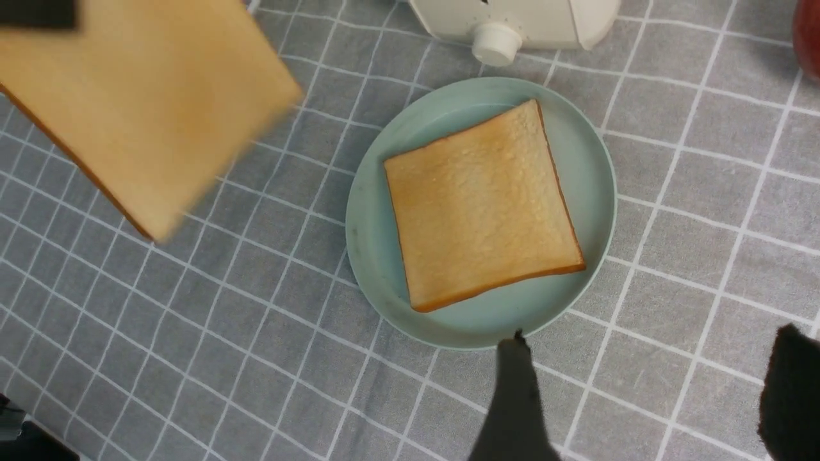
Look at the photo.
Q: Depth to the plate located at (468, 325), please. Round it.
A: 15 inches.
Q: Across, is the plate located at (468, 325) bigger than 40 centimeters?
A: No.
